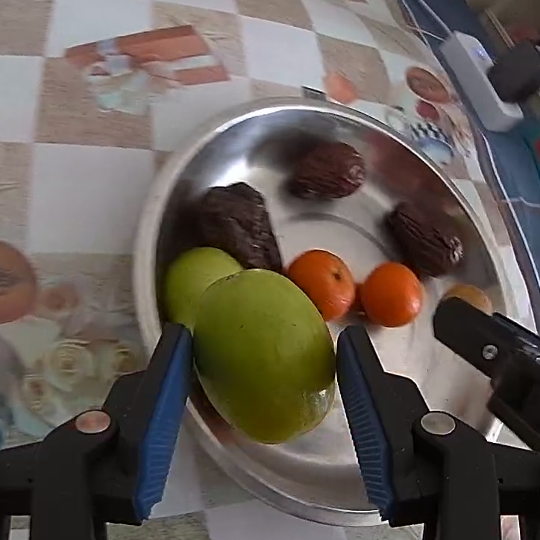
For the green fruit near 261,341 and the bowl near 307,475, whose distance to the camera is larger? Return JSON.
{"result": "bowl"}

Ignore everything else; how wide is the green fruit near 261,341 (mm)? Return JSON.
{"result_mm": 35}

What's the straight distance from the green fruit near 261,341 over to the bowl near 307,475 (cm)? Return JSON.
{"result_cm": 12.0}

